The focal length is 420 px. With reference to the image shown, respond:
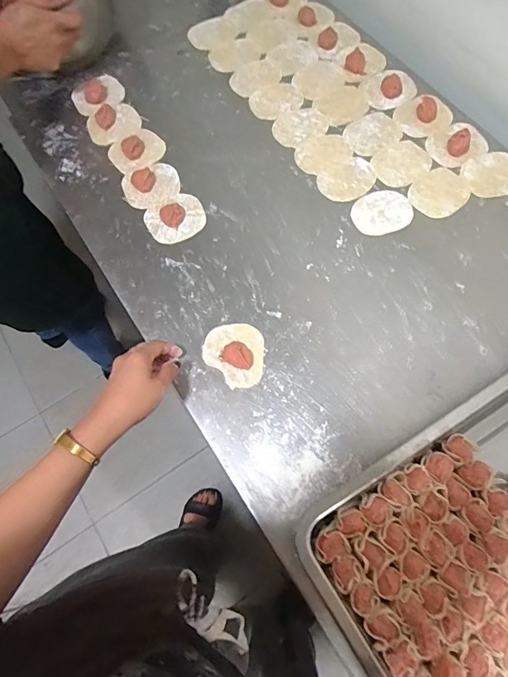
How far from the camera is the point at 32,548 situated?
1.198 feet

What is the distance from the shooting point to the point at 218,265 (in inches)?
23.19

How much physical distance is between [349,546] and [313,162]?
52.7cm

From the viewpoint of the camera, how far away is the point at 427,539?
43.0 centimetres

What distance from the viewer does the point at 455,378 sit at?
51.9 cm

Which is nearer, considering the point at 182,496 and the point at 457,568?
the point at 457,568

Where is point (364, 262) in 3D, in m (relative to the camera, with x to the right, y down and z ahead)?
(0.152, -0.105, 0.581)

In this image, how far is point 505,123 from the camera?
2.141 ft

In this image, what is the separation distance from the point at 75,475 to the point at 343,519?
272 mm

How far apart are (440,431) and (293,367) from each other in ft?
0.600

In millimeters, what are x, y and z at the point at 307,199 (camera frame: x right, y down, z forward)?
(79, -204, 622)

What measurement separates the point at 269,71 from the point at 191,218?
1.050 feet

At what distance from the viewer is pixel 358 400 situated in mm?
518

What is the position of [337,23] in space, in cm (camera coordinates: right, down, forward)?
(14.3, -54.0, 72.5)

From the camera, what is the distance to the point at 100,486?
123.5 centimetres

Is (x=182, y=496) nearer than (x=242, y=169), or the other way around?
(x=242, y=169)

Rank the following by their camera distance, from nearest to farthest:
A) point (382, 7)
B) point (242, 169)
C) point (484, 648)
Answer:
point (484, 648) → point (242, 169) → point (382, 7)

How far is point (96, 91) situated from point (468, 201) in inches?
24.08

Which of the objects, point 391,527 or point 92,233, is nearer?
point 391,527

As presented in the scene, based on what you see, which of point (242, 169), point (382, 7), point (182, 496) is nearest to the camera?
point (242, 169)

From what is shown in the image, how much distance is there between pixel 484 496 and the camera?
0.442 meters

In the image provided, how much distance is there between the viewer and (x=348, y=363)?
53.3 cm

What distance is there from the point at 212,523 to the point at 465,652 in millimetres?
882
